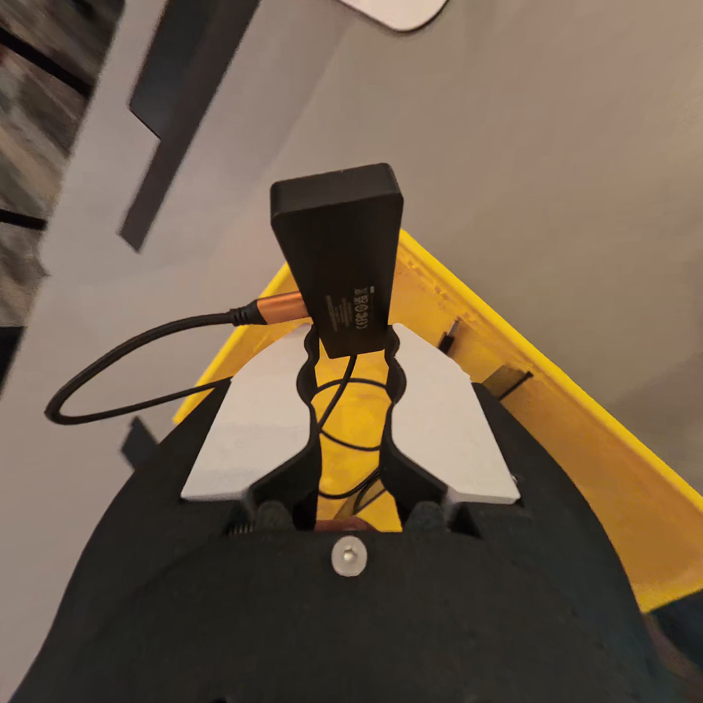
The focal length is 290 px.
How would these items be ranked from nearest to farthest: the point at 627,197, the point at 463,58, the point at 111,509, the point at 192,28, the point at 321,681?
the point at 321,681, the point at 111,509, the point at 627,197, the point at 463,58, the point at 192,28

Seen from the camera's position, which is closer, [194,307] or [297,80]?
[297,80]

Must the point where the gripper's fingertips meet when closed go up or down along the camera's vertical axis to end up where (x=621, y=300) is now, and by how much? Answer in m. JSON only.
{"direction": "up", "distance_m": 0.025}

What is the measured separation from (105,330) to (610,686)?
539 millimetres

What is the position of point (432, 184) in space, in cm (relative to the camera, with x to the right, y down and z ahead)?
(6.7, -13.8, 24.3)

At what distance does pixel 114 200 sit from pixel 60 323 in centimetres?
21.8

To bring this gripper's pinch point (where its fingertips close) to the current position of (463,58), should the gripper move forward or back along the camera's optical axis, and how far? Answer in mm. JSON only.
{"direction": "forward", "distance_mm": 84}

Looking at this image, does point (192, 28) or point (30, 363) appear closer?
point (192, 28)

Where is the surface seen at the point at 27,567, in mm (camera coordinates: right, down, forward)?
(-625, 417, 569)

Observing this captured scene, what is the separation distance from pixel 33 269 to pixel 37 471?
1.799 metres

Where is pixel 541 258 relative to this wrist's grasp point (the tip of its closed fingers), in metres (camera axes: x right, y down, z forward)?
(0.142, -0.059, 0.077)

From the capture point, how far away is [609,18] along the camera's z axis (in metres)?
0.195

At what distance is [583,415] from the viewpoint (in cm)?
16.8

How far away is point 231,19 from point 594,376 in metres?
0.469

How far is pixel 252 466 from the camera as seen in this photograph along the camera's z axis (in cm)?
6.7

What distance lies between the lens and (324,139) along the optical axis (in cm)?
27.3

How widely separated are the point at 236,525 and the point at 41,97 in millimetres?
2499

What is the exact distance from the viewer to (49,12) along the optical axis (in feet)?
4.681

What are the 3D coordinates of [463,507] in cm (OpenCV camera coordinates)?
(2.3, 3.2, 6.0)

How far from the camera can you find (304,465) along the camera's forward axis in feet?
0.230

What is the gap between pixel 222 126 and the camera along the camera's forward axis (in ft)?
1.026

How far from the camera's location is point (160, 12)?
1.076 feet

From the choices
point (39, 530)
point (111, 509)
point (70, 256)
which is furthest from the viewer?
point (39, 530)

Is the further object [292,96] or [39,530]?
[39,530]

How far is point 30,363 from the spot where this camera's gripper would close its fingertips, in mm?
648

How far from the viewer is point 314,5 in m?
0.265

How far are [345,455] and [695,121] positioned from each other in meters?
0.345
